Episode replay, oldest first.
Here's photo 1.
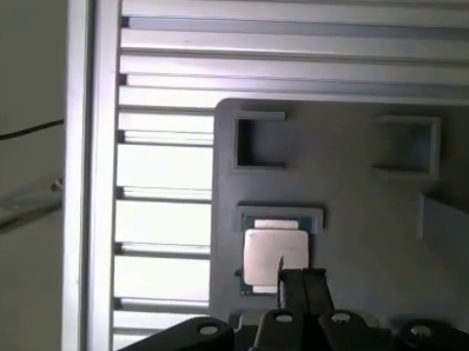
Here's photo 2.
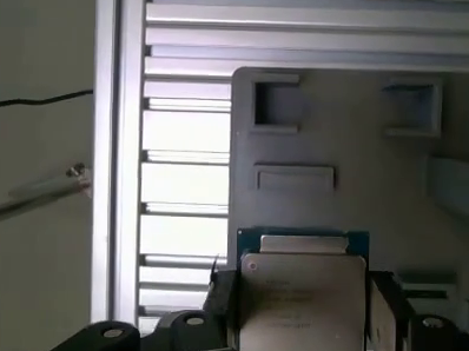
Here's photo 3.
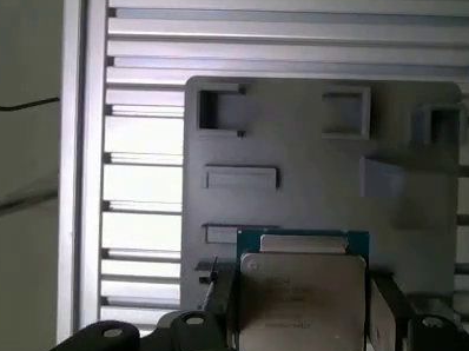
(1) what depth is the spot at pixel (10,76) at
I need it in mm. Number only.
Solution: 1279
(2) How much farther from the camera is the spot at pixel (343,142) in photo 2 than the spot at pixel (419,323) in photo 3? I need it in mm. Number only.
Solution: 223
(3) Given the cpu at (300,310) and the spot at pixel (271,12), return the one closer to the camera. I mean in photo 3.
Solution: cpu at (300,310)
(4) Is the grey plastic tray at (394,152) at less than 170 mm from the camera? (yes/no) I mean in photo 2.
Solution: no
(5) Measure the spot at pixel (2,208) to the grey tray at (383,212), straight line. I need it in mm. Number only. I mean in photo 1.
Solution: 1150
